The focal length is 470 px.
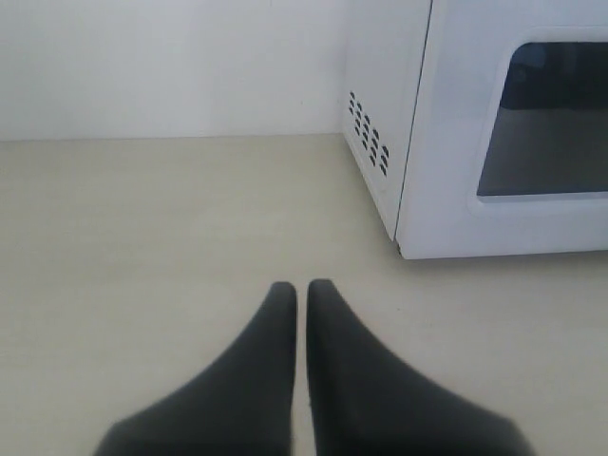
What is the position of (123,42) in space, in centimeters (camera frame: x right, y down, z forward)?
(-21.1, -19.5, 55.8)

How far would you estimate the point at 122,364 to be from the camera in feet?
1.084

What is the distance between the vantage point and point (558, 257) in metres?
0.435

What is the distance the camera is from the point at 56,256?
1.421ft

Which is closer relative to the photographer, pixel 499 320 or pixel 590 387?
pixel 590 387

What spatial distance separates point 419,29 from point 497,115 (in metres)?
0.088

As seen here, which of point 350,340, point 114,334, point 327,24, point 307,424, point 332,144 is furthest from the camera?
point 332,144

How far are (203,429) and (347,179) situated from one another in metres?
0.514

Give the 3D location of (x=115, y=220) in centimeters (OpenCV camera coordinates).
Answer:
(-19.1, 1.4, 48.2)

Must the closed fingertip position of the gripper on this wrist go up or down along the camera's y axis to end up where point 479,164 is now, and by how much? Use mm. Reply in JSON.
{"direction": "up", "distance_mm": 63}

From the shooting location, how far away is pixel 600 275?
413 millimetres

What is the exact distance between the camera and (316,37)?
1.858 feet

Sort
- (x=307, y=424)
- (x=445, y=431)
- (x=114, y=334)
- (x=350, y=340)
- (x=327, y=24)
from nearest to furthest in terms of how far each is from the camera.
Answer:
(x=445, y=431) → (x=350, y=340) → (x=307, y=424) → (x=114, y=334) → (x=327, y=24)

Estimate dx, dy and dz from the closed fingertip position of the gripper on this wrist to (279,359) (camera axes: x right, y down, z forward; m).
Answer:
(-0.005, -0.006, -0.041)

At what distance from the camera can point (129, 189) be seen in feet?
1.758

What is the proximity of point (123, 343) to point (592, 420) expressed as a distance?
0.319m

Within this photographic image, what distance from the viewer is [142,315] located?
0.369 metres

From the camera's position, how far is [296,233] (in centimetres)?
46.5

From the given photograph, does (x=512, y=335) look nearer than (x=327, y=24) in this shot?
Yes

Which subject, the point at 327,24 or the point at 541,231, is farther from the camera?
the point at 327,24

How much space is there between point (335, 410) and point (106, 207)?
0.491 metres

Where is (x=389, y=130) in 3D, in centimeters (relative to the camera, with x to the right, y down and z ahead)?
(7.5, -6.6, 40.6)

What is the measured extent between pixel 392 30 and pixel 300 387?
283mm

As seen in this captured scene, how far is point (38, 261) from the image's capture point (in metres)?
0.425

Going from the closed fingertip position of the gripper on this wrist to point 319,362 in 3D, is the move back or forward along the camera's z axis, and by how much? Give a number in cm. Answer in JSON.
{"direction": "back", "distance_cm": 3.3}

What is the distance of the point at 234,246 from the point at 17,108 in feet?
1.221

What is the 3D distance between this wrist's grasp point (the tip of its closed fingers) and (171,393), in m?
0.229
